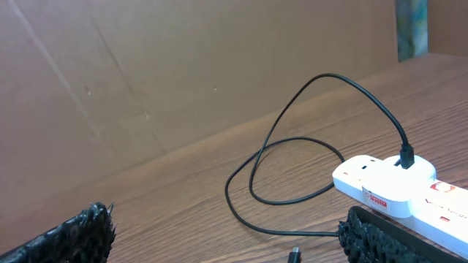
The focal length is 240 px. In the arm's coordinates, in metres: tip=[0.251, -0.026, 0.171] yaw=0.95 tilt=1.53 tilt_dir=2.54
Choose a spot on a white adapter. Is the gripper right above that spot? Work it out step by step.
White adapter: pixel (405, 193)
Going straight down, the gripper lands: below the picture
Gap right in the picture ≈ 0.130 m
Gap up in the picture ≈ 0.112 m
Picture right, in the arm's axes = (cos(yaw), sin(yaw)) = (cos(0.95), sin(0.95)) = (0.582, 0.813)
Picture up, in the arm's axes = (-sin(yaw), cos(yaw)) = (-0.813, 0.582)
Move = gap right * picture right + gap up * picture up = 0.130 * (0.582, 0.813) + 0.112 * (-0.813, 0.582) = (-0.015, 0.171) m
New position = tip + move = (0.251, -0.026) + (-0.015, 0.171) = (0.236, 0.145) m
Distance to move = sqrt((-0.015)^2 + 0.171^2) = 0.172 m
Lined up (within 0.02 m)? 0.172 >= 0.02, so no
